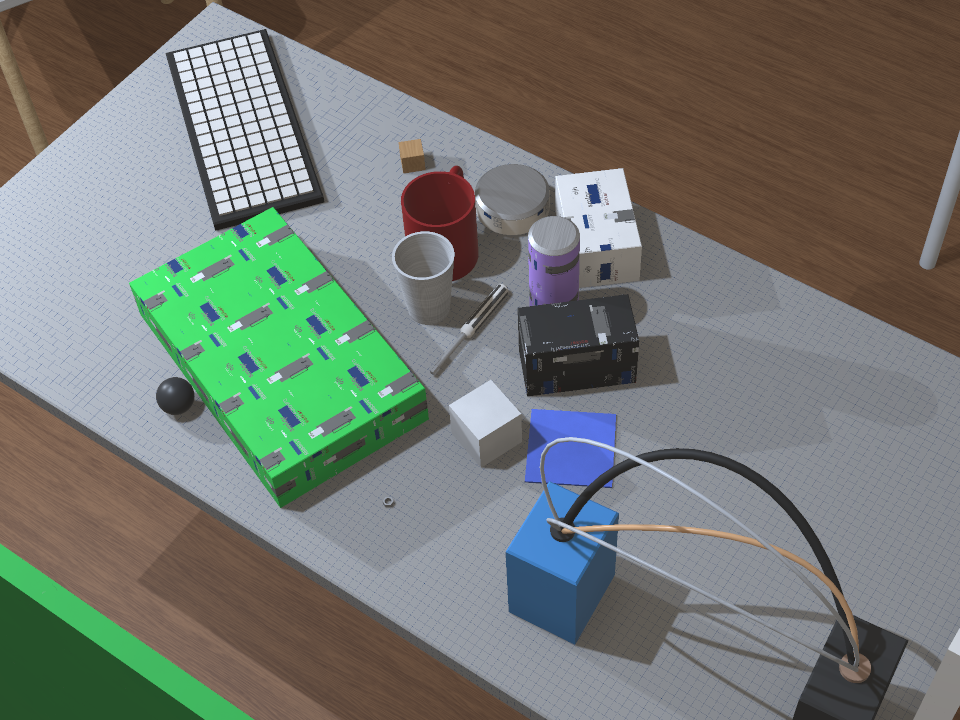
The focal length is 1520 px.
the box at pixel (601,225) to the can at pixel (553,261) straight line (meters)	0.13
the cube at pixel (485,423) camera depth (meters)	1.52
the box at pixel (601,225) z-depth (meters)	1.65
the spot at (196,306) distance to camera (meters)	1.61
closer to camera (the can at pixel (553,261) vs the spot at (249,553))	can at pixel (553,261)
